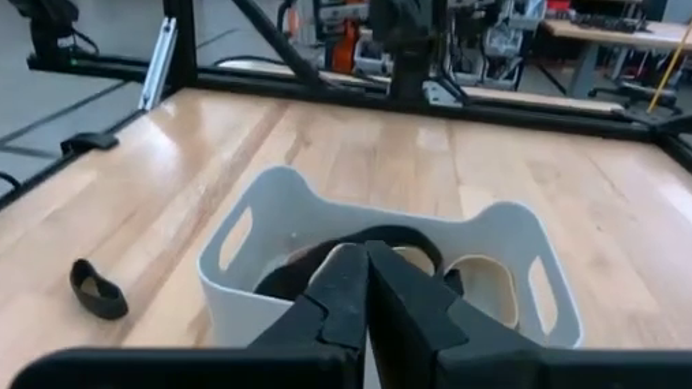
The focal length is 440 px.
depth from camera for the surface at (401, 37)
Maybe 41.4 cm.
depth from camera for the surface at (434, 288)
Maybe 7.8 cm.
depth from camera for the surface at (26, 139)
Maybe 222.0 cm.
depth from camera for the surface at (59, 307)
Maybe 29.0 cm.
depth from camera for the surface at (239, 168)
Maybe 47.8 cm.
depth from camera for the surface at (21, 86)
Maybe 285.1 cm.
